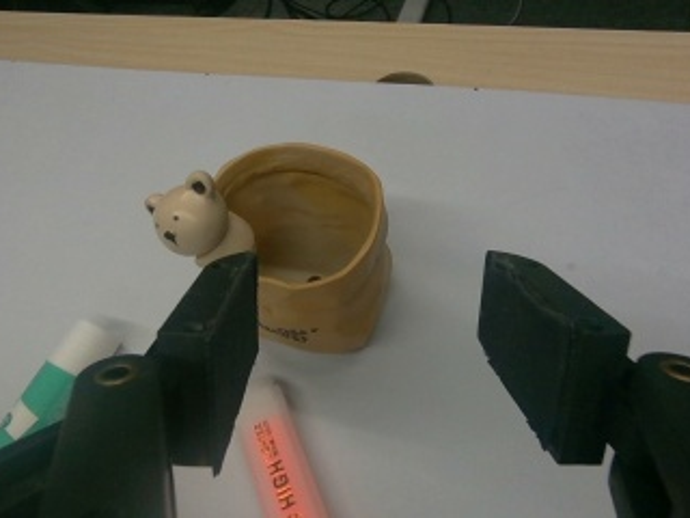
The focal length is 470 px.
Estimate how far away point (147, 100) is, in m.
0.355
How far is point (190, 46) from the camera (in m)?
0.410
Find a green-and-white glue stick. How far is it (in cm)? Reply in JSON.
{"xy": [50, 383], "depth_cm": 22.2}
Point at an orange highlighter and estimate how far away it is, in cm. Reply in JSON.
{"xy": [283, 458], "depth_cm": 19.8}
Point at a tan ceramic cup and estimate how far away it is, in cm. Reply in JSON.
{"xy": [315, 249], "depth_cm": 23.9}
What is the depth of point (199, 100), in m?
0.345
